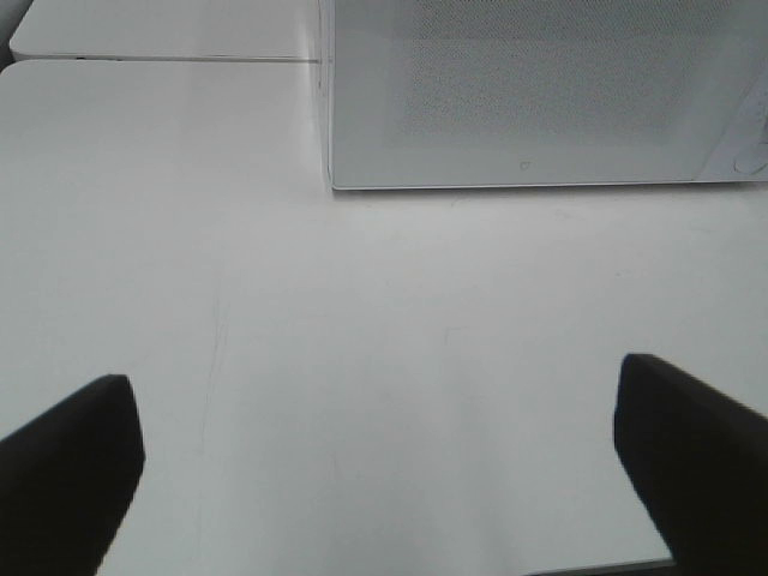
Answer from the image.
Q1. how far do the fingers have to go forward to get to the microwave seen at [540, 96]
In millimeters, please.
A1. 402 millimeters

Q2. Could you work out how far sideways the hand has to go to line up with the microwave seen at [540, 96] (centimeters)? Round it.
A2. right 14 centimeters

